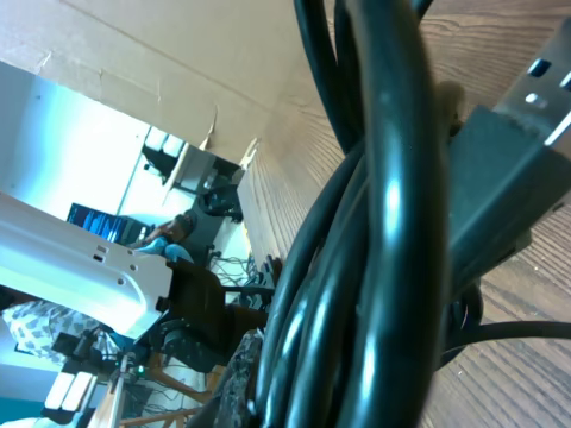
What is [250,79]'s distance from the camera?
84.6 centimetres

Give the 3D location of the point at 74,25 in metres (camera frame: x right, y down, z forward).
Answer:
(-0.398, -0.356, 0.741)

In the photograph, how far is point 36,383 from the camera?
3.349 meters

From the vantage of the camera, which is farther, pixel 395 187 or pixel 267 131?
pixel 267 131

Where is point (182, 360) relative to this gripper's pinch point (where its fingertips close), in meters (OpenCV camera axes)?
(-0.102, 0.106, 0.279)

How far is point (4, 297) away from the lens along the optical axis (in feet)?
4.130

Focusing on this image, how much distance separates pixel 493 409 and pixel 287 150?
54.0 cm

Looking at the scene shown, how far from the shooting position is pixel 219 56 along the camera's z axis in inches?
31.98

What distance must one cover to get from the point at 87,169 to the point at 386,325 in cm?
333.5

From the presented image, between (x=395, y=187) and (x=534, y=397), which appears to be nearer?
(x=395, y=187)

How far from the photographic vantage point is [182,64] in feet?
2.641

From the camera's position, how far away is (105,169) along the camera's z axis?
302.3 centimetres

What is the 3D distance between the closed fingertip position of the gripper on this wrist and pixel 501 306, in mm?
194

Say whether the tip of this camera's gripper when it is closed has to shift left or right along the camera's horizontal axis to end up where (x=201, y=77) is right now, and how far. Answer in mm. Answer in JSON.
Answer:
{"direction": "left", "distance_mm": 181}

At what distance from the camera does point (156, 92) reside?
82.1cm

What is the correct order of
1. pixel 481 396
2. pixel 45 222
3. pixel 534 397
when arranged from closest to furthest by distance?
pixel 534 397 → pixel 481 396 → pixel 45 222

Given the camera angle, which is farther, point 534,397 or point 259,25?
point 259,25

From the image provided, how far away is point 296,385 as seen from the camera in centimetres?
6.7

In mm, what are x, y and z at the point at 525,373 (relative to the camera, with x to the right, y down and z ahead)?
(135, 90, 209)

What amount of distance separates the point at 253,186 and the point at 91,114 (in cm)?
257.9

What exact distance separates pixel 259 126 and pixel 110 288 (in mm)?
632

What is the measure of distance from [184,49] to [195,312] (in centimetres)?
62.2

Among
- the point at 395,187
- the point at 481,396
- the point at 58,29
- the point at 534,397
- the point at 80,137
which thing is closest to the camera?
the point at 395,187

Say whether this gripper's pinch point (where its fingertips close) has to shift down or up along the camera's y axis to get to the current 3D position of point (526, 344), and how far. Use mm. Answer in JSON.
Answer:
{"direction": "down", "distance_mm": 40}

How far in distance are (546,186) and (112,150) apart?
10.702 ft

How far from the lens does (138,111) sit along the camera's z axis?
835 millimetres

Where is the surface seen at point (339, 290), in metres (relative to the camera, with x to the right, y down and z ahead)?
(0.009, 0.013, 0.064)
